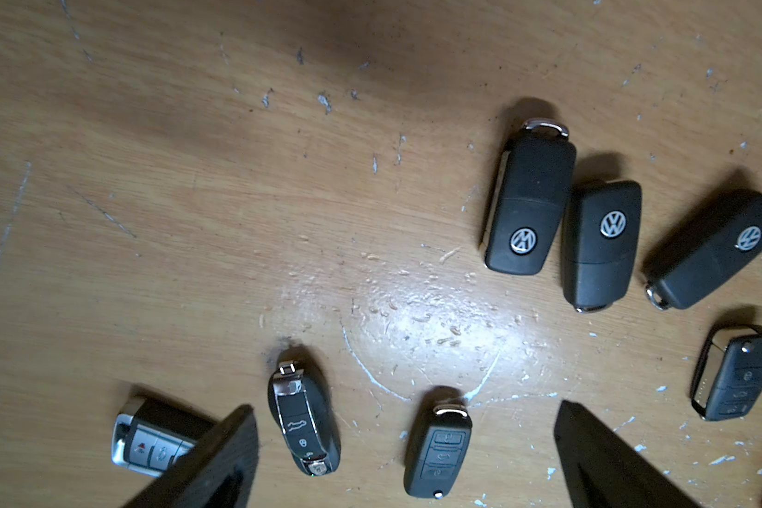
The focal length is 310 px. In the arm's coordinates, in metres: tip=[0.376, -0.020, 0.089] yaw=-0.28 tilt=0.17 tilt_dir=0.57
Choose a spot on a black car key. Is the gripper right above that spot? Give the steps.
Black car key: at (714, 245)
Spot straight below the gripper: (386, 289)
Offset right in the image ≈ 0.168 m
Offset up in the image ≈ 0.024 m
Image right, in the arm's axes = (cos(yaw), sin(yaw)) = (cos(-0.28), sin(-0.28)) = (0.961, -0.276)
Image up, in the arm's axes = (-sin(yaw), cos(yaw)) = (0.276, 0.961)
Move = offset right · image right + offset up · image up = 0.168 · (0.961, -0.276) + 0.024 · (0.276, 0.961) = (0.168, -0.023) m
Goal = tip + move = (0.376, -0.020) + (0.168, -0.023) = (0.544, -0.043) m
Length of the move = √(0.168² + (-0.023)²) = 0.170 m
Lined up (within 0.02 m)? 0.170 ≥ 0.02, so no
